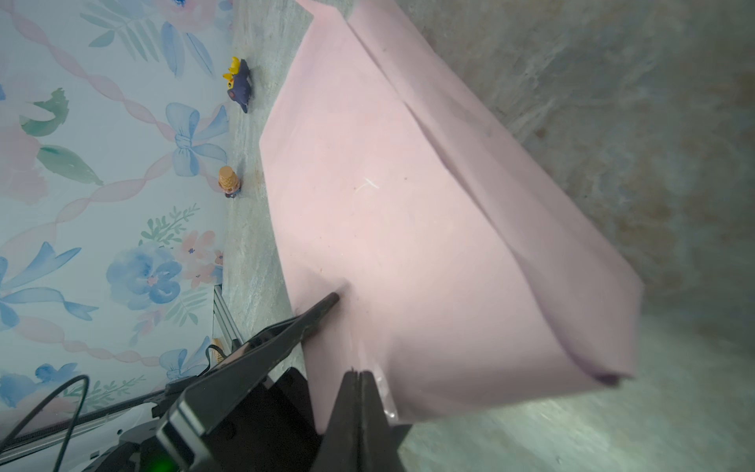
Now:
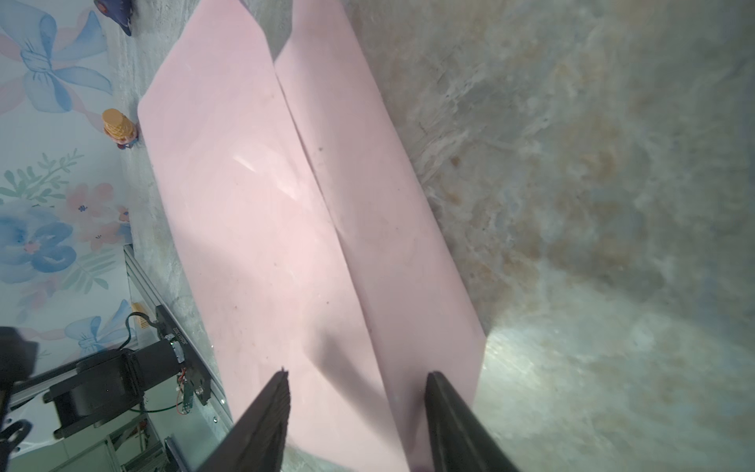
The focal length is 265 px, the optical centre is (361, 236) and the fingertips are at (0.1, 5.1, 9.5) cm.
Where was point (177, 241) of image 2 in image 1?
[280, 244]
